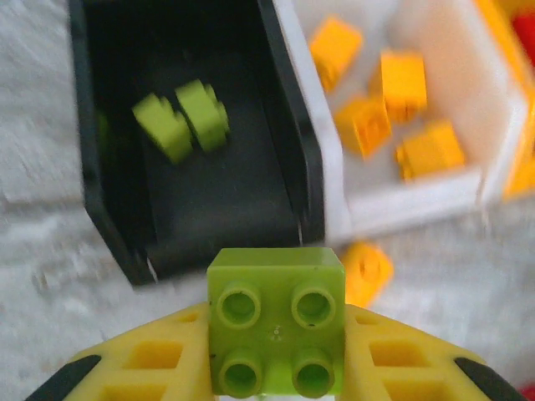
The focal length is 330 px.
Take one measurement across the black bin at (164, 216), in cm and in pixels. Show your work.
Real span ≈ 12.0 cm
Opposite edges: (80, 144), (312, 125)
Apparent span = √((312 − 80)² + (144 − 125)²) = 233 px
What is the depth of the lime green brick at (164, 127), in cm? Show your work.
Real span ≈ 2.6 cm
Opposite edges: (151, 139), (180, 113)
Apparent span = √((180 − 151)² + (139 − 113)²) = 39 px
Depth = focal length × real span / apparent span = 330 × 2.6 / 39 = 22.0 cm
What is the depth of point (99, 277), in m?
0.23
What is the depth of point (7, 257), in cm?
22.6
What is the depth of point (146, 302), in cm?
22.1
